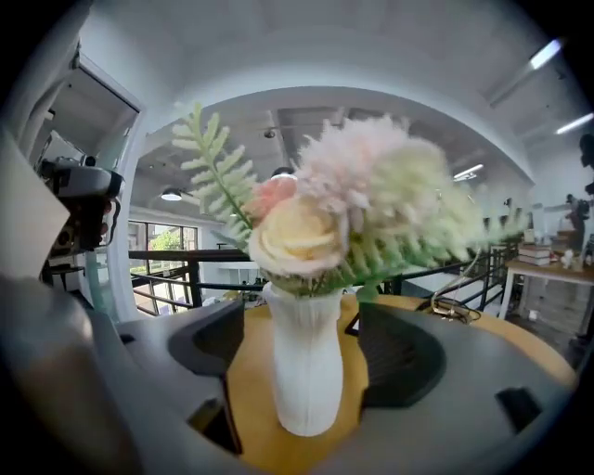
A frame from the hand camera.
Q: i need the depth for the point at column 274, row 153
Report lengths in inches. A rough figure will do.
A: About 144 in
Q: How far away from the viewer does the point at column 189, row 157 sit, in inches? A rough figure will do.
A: About 111 in
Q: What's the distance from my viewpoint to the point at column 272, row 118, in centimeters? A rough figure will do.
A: About 238 cm
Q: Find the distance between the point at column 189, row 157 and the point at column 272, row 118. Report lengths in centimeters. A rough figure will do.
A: About 236 cm
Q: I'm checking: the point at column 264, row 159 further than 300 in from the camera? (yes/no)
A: No
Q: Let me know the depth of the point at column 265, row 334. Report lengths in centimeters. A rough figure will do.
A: About 37 cm
